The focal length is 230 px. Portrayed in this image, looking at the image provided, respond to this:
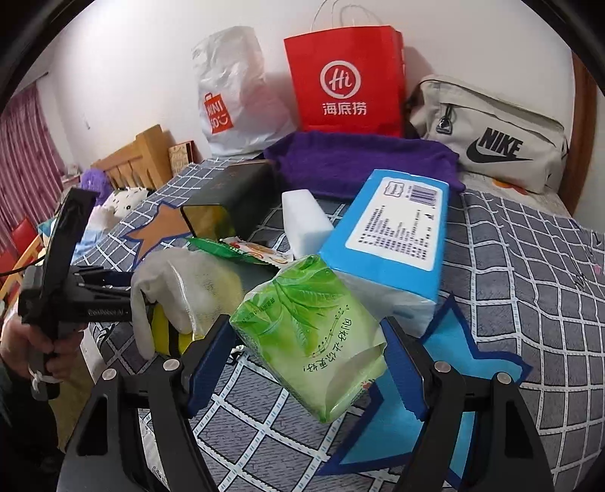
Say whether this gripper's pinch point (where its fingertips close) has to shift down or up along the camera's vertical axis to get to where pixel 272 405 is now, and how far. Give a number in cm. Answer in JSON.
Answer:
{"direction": "down", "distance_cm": 6.9}

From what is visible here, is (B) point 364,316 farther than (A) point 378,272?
No

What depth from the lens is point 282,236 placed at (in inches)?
10.61

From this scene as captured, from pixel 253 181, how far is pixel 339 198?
0.113 meters

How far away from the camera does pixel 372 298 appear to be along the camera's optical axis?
0.154m

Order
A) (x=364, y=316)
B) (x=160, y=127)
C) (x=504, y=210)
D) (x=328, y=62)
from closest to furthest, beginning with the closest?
(x=364, y=316), (x=504, y=210), (x=328, y=62), (x=160, y=127)

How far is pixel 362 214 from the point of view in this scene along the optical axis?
187 millimetres

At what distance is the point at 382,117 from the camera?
382 millimetres

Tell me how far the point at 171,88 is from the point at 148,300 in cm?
93.5

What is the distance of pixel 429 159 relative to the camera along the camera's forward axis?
0.340m

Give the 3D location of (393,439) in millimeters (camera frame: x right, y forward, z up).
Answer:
(55, 108, -117)

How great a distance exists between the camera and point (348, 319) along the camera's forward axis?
0.104m

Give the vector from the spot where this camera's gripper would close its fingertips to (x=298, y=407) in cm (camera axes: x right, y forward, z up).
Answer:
(-0.8, 1.0, -6.8)

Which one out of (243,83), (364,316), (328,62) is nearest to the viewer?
(364,316)

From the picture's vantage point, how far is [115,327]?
0.199 m

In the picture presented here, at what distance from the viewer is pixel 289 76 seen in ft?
1.572

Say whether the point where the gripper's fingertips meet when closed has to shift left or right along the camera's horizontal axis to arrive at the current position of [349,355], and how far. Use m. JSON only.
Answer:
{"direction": "right", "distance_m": 0.018}

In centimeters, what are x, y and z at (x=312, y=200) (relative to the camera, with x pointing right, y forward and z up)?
(0.5, 22.2, 5.6)

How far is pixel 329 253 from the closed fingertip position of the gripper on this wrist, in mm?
55

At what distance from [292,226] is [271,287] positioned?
4.48 inches

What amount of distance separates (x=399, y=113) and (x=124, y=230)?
0.587 meters

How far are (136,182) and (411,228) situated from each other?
4.931 ft

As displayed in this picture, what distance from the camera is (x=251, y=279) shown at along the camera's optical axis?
19.1 centimetres

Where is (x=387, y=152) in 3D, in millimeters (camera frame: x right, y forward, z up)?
(154, 402, 204)

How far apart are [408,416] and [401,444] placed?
0.068ft

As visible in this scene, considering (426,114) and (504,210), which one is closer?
(504,210)

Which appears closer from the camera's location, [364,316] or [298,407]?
[364,316]
